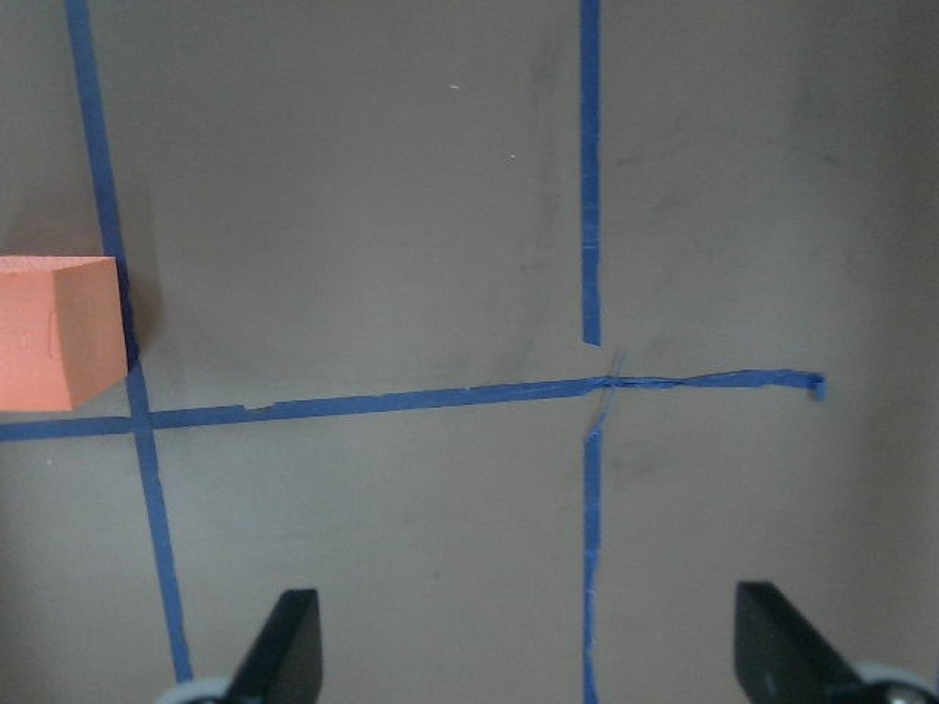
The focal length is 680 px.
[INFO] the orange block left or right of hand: left
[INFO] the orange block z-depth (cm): 29.3
